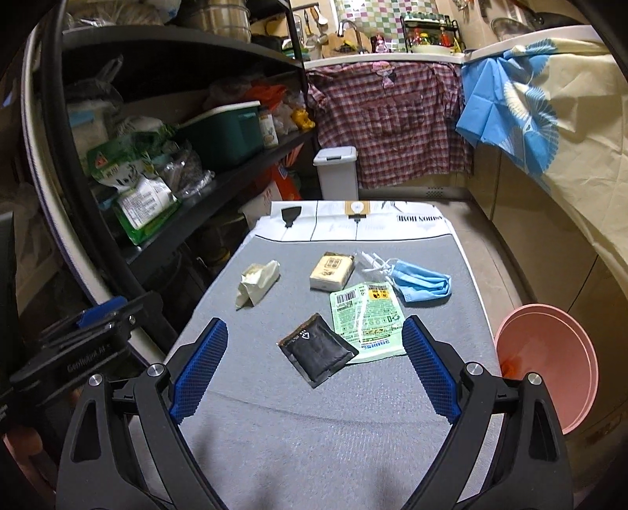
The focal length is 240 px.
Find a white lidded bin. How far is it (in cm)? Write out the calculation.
Pixel: (337, 173)
Opposite edges: (318, 174), (356, 173)
Span in the image = √((356 − 318)² + (174 − 173)²) = 38 px
True span ≈ 17.4 cm
Depth = focal length × true span ÷ span in the image = 240 × 17.4 ÷ 38 = 109.9 cm
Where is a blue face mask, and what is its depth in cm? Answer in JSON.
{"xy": [422, 281], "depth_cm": 32.6}
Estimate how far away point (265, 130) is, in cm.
69.5
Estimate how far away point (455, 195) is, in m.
1.18
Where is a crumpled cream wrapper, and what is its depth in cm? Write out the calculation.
Pixel: (256, 285)
Opposite edges: (235, 306), (272, 260)
Span in the image = √((272 − 235)² + (306 − 260)²) = 59 px
True span ≈ 9.9 cm
Depth = focal length × true span ÷ span in the image = 240 × 9.9 ÷ 59 = 40.3 cm
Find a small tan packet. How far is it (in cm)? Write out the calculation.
Pixel: (331, 271)
Opposite edges: (313, 269), (350, 275)
Span in the image = √((350 − 313)² + (275 − 269)²) = 37 px
True span ≈ 5.9 cm
Depth = focal length × true span ÷ span in the image = 240 × 5.9 ÷ 37 = 38.3 cm
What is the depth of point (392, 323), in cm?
30.4
